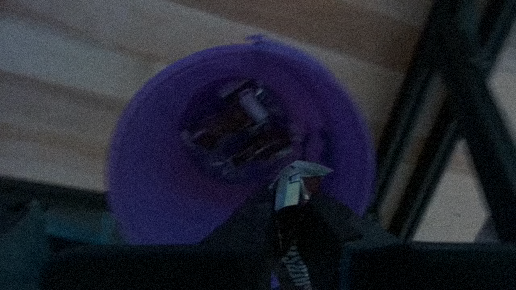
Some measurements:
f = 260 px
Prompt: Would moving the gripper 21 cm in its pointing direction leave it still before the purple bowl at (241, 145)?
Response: No.

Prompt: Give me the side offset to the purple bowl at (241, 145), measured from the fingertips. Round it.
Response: 3 cm to the left.

